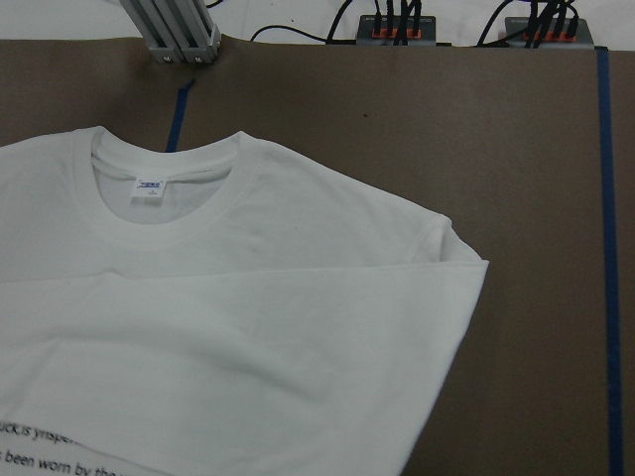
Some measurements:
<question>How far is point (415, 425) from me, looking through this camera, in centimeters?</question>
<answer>About 32.4 centimeters.</answer>
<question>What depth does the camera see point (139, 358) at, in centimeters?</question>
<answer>Depth: 38.8 centimeters.</answer>
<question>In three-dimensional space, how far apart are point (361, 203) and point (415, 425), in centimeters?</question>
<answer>Roughly 18.7 centimeters.</answer>
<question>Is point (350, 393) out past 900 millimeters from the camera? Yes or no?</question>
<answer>no</answer>
